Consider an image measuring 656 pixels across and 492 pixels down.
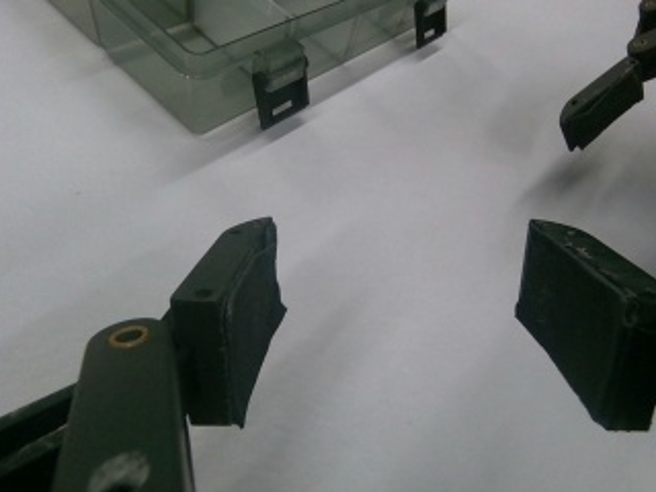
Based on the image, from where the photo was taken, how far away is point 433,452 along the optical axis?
0.144 meters

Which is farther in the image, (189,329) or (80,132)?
(80,132)

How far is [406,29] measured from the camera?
0.864ft

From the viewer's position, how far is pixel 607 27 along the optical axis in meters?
0.334

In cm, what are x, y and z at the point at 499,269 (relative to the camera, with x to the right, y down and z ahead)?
(7.5, 1.0, 19.0)

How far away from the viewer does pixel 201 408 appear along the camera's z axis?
75 mm

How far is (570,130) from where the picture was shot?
19.4cm

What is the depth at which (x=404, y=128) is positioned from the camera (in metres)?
0.224

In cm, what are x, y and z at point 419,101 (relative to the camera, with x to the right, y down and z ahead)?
(4.9, -7.8, 23.7)

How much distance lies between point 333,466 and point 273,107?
141 millimetres

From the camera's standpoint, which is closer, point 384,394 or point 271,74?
point 384,394

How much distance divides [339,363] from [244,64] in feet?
0.386

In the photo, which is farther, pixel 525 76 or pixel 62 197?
pixel 525 76

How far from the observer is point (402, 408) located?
0.150 m

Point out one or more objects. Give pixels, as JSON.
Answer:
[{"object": "box", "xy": [226, 39]}]

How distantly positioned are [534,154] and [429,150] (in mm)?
64

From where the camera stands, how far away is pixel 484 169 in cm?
22.2

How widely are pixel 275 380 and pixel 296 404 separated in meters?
0.010
